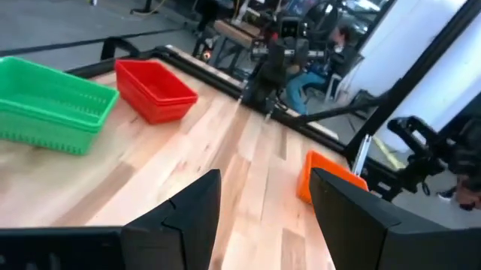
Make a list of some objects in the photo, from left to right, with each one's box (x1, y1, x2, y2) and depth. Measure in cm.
green plastic basket: [0, 57, 119, 154]; 38.8 cm
red plastic basket: [115, 60, 198, 124]; 58.3 cm
orange plastic basket: [296, 151, 368, 204]; 57.7 cm

